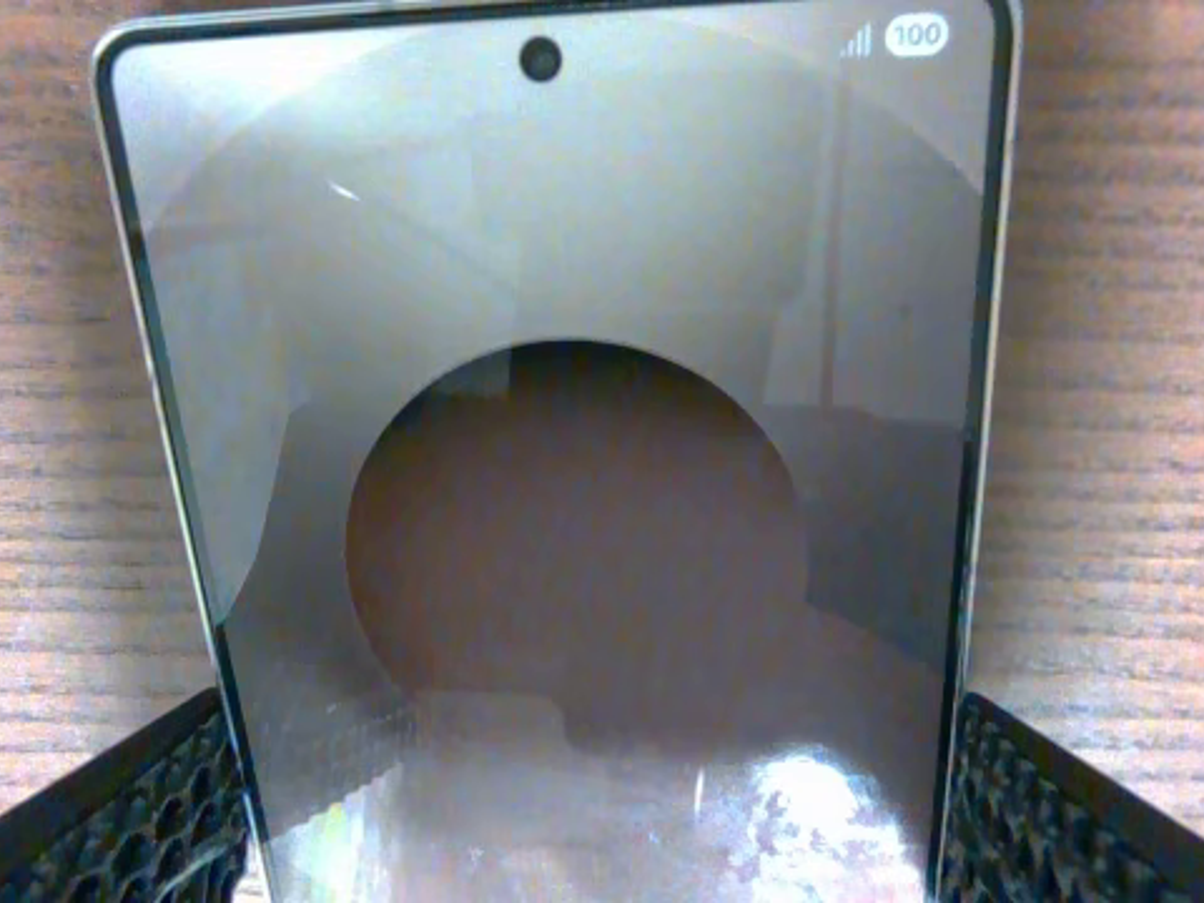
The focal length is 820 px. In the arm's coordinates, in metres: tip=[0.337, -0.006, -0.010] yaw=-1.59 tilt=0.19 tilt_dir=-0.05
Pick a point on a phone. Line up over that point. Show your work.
Phone: at (560, 249)
Going straight down, the gripper lands at: (589, 741)
Offset right in the image ≈ -0.003 m
Offset up in the image ≈ 0.056 m
Image right, in the arm's axes = (cos(yaw), sin(yaw)) = (cos(-1.59), sin(-1.59)) = (-0.019, -1.000)
Image up, in the arm's axes = (-sin(yaw), cos(yaw)) = (1.000, -0.019)
Move = offset right × image right + offset up × image up = -0.003 × (-0.019, -1.000) + 0.056 × (1.000, -0.019) = (0.056, 0.002) m
Target = tip + move = (0.337, -0.006) + (0.056, 0.002) = (0.393, -0.004) m
Distance to move = √(0.056² + 0.002²) = 0.056 m
Lined up already (within 0.02 m)? 0.056 ≥ 0.02, so no
